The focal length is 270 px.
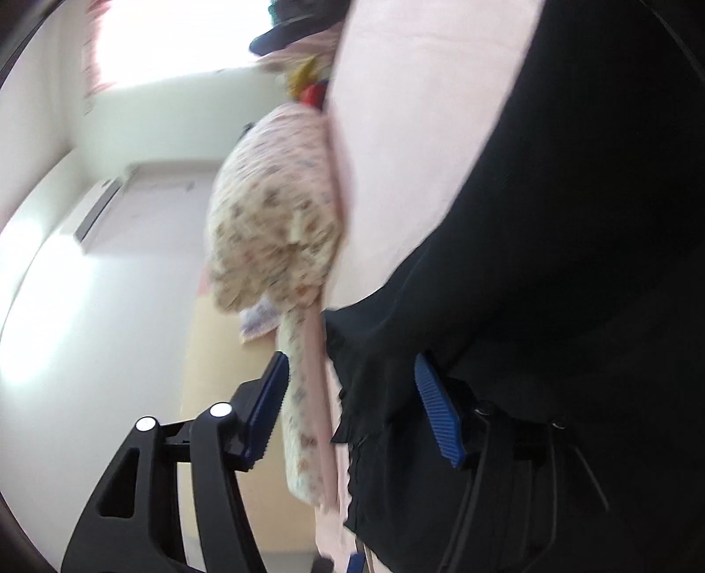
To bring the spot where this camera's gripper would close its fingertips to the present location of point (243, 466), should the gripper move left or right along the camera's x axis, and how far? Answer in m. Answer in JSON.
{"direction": "left", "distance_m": 0.031}

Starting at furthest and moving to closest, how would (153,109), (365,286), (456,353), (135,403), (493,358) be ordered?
(153,109), (135,403), (365,286), (456,353), (493,358)

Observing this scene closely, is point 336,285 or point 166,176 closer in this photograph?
point 336,285

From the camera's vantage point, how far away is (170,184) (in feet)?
6.576

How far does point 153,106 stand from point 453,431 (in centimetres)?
278.5

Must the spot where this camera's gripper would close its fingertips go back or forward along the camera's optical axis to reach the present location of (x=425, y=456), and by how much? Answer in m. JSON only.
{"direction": "forward", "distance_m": 0.084}

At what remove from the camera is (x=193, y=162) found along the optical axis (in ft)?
6.821

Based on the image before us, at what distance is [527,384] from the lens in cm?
12.0

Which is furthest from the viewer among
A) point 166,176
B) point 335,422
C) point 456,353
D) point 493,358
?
point 166,176

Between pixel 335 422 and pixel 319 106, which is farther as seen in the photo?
pixel 319 106

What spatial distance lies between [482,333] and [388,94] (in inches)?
14.25

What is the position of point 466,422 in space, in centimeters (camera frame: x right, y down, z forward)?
(3.3, 3.9, 6.7)

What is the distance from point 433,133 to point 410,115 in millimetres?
67

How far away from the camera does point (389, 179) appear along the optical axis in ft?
1.110

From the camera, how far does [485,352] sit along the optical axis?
0.509ft

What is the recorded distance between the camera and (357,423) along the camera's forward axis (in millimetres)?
367

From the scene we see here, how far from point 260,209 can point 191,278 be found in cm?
118.6

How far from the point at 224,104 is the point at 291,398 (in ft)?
7.518

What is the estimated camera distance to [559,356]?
4.03 inches

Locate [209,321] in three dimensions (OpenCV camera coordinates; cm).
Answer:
(-71.2, 17.0, 121.6)

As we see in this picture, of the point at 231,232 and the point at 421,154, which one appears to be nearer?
the point at 421,154

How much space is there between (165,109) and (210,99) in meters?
0.448

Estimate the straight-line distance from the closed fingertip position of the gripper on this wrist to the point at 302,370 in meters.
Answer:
0.603

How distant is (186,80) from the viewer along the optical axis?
4.651 ft

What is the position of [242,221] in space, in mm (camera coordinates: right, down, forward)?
(-258, -154, 587)

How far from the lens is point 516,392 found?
127mm

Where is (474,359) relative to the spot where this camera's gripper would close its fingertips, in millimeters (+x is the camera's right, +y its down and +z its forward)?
(81, 13, 36)
